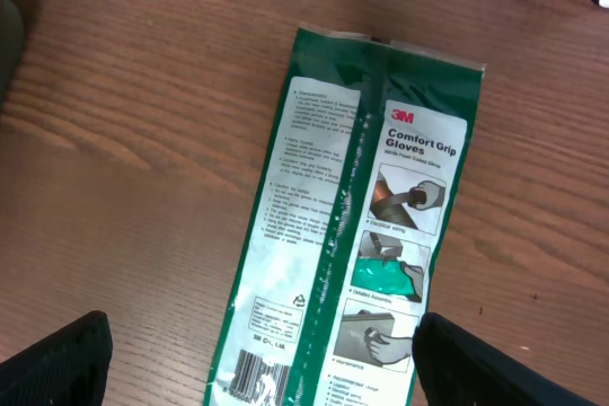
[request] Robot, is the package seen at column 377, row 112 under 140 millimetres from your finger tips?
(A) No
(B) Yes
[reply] A
